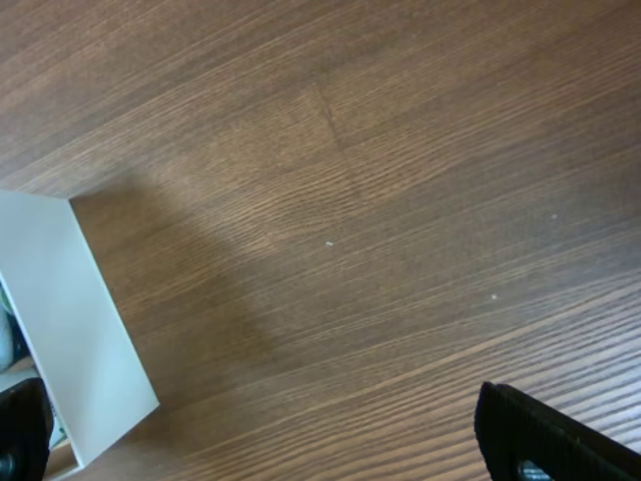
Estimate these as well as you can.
The surface at 526,284 appears at a camera distance of 32.1cm.
The straight-line distance between the surface at 152,379 and the surface at 15,442 is 28.4cm.
The 3D distance between the surface at 166,134 and the surface at 379,235 comes to 18.3cm.
